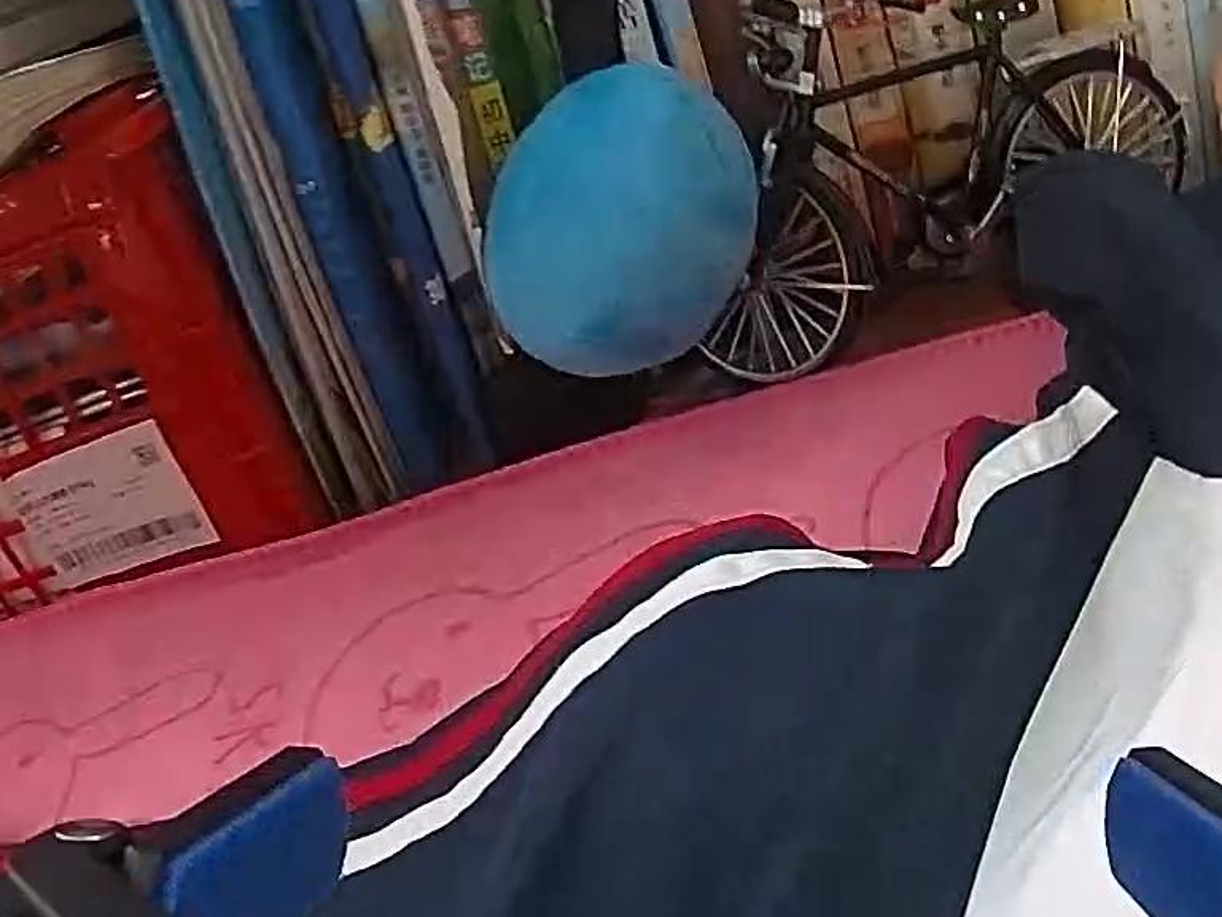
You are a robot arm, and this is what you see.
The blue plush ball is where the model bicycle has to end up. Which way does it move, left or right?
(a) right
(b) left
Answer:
(b)
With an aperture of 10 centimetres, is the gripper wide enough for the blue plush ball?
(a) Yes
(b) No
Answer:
(a)
